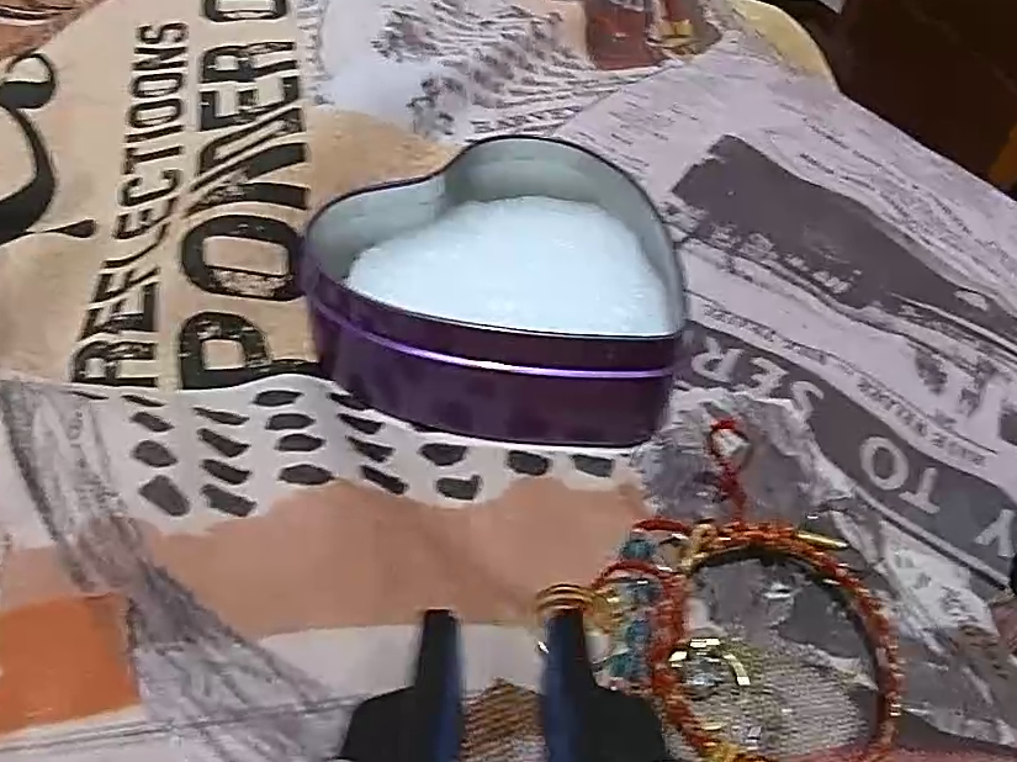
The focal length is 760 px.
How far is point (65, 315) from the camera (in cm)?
18.0
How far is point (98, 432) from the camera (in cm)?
14.5
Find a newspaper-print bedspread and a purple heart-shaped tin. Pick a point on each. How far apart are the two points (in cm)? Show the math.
Newspaper-print bedspread: pixel (42, 536), depth ≈ 12.1 cm
Purple heart-shaped tin: pixel (528, 387), depth ≈ 17.5 cm
Offset across the image ≈ 9.6 cm
Depth offset = 17.5 − 12.1 = 5.4 cm
Straight-line distance = √(offset across the image² + depth offset²) = √(9.6² + 5.4²) = 11.0 cm
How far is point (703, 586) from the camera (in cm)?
16.5
